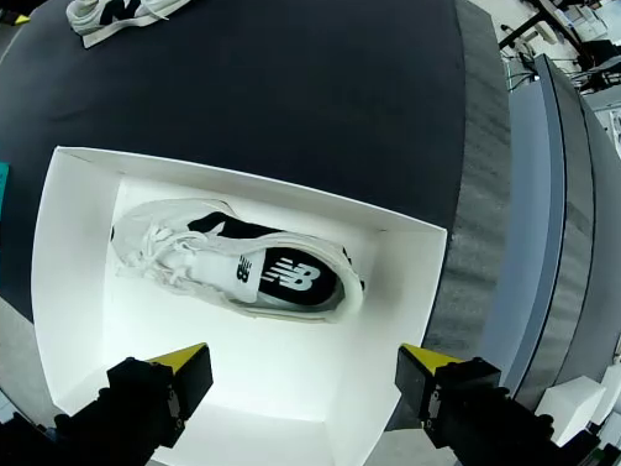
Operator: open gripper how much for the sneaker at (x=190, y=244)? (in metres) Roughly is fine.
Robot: around 0.08 metres
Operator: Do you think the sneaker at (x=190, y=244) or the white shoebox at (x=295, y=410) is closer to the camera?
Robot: the sneaker
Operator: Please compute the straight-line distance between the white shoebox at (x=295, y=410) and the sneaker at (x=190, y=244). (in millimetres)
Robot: around 280 millimetres
